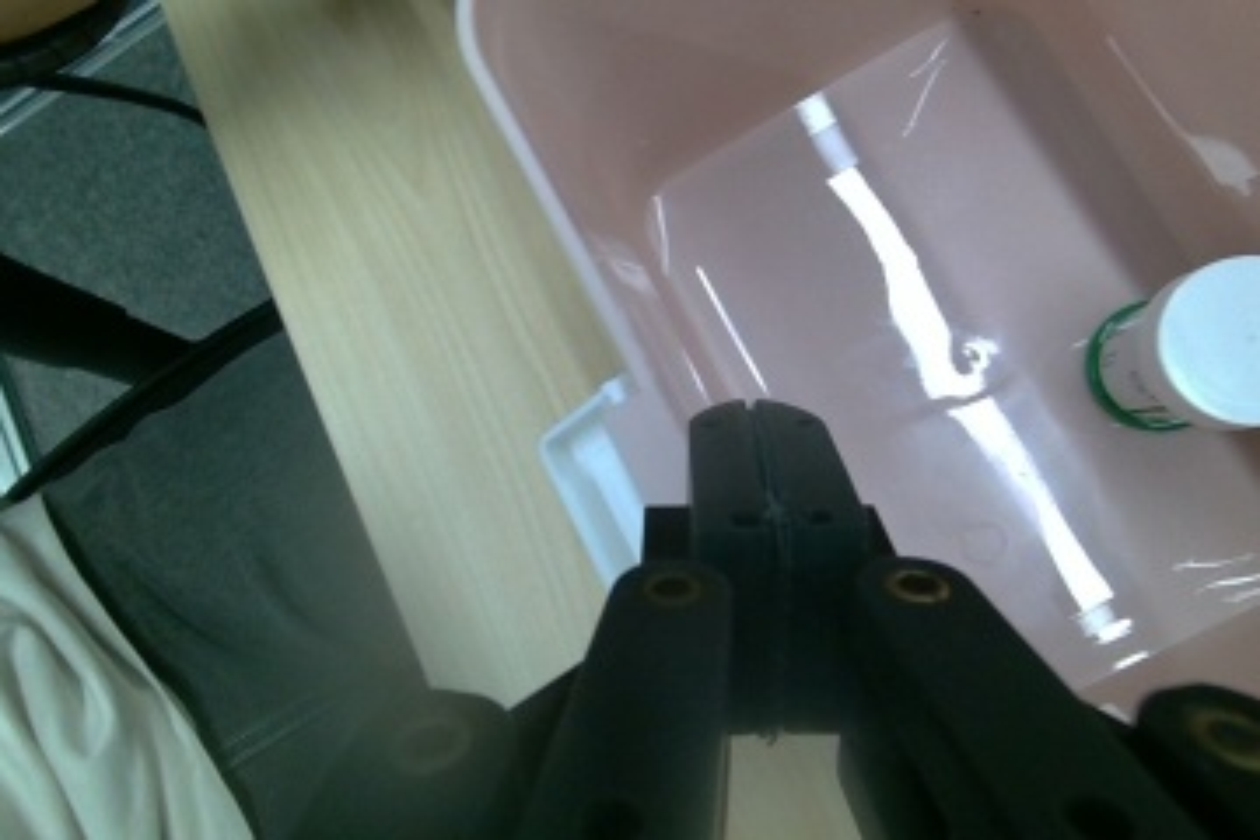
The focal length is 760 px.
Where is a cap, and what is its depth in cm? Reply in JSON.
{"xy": [1251, 344], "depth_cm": 17.6}
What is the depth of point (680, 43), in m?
0.20
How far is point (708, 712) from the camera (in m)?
0.06
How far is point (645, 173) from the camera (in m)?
0.25
